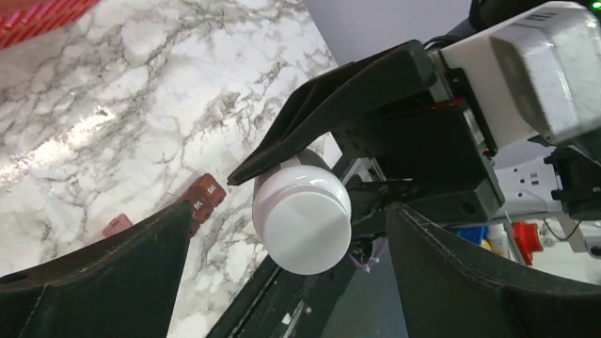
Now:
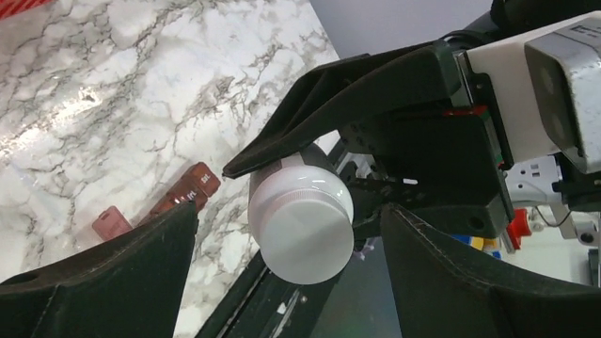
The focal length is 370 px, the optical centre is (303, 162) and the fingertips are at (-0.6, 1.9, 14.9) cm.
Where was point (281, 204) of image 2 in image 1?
[282, 198]
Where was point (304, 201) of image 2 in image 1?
[303, 193]
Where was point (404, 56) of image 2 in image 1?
[383, 57]
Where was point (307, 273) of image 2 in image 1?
[310, 263]
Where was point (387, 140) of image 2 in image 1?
[379, 140]
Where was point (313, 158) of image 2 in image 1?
[310, 159]
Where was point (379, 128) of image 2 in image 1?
[370, 129]
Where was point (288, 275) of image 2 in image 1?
[290, 265]
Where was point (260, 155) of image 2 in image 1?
[261, 161]
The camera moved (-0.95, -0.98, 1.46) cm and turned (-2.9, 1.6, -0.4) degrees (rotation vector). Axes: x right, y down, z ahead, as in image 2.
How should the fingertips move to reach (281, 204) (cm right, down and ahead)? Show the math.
Match in image 1: (282, 198)
Lens distortion: small
Without the rotation = (282, 198) rotated by (2.9, -1.6, 0.4) degrees = (272, 179)
Shift in y = 179 - 204 = -25 px
Pixels from centre = 179 - 162 = 17 px
Depth = (focal length * move down - pixels from centre * move ahead) / shift = (370 * (-0.98) - 17 * 1.46) / (-25) = (-362.6 - 24.82) / (-25) = -387.42 / (-25) = 15.5 cm
Right of the camera = (x - centre x) * depth / focal length = (281 - 303) * 15.5 / 370 = -0.9 cm
Down from the camera = (y - centre y) * depth / focal length = (204 - 162) * 15.5 / 370 = 1.8 cm
From the fingertips = (right, down, depth) - fingertips = (-0.9, 1.8, 15.5) - (-0.6, 1.9, 14.9) = (-0.3, -0.1, 0.6) cm
Between the fingers? yes
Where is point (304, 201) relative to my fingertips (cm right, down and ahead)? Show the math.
Match in image 1: (303, 193)
Lens distortion: small
Without the rotation = (303, 193) rotated by (2.9, -1.6, 0.4) degrees = (293, 174)
Shift in y = 174 - 201 = -27 px
Pixels from centre = 174 - 162 = 12 px
Depth = (focal length * move down - pixels from centre * move ahead) / shift = (370 * (-0.98) - 12 * 1.46) / (-27) = (-362.6 - 17.52) / (-27) = -380.12 / (-27) = 14.1 cm
Right of the camera = (x - centre x) * depth / focal length = (304 - 303) * 14.1 / 370 = 0.0 cm
Down from the camera = (y - centre y) * depth / focal length = (201 - 162) * 14.1 / 370 = 1.5 cm
From the fingertips = (right, down, depth) - fingertips = (0.0, 1.5, 14.1) - (-0.6, 1.9, 14.9) = (0.6, -0.4, -0.8) cm
Between the fingers? yes
